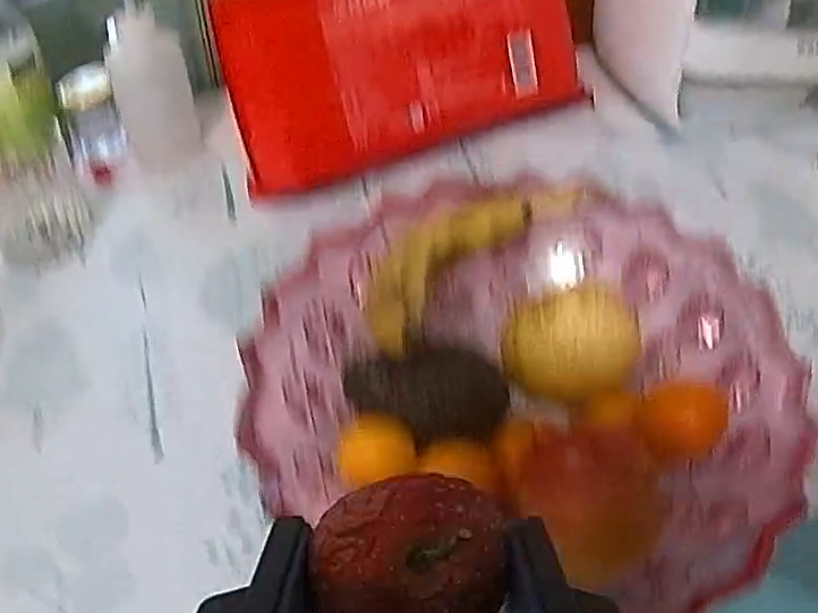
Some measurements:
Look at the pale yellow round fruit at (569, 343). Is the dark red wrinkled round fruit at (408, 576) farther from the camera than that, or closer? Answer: Closer
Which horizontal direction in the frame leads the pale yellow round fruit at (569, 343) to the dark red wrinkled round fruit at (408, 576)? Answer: Left
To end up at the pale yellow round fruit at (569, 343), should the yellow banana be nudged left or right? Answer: Right
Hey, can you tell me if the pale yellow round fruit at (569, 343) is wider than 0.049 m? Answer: Yes
